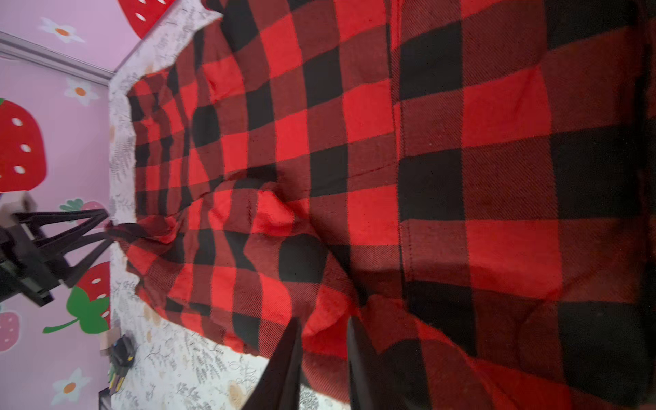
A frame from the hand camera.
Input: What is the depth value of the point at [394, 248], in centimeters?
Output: roughly 16.4 centimeters
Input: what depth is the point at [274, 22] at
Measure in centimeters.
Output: roughly 21.2 centimeters
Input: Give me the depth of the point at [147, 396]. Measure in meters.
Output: roughly 0.409 meters
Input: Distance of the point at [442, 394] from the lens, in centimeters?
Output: roughly 9.9 centimeters
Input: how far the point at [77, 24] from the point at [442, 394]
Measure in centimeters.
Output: roughly 75.0 centimeters
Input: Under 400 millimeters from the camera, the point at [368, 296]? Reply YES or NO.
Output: YES
